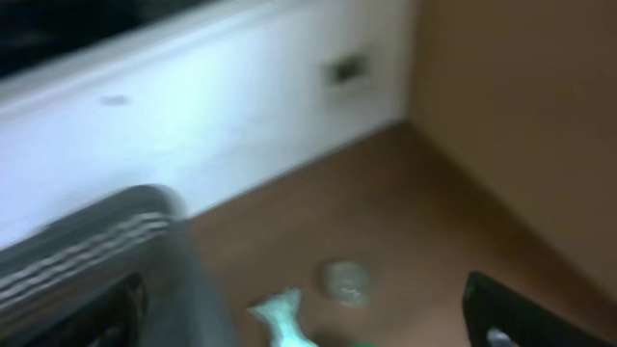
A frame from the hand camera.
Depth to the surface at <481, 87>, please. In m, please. 0.569 metres.
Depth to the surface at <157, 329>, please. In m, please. 0.542 metres.
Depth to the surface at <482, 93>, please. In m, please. 0.574 metres.
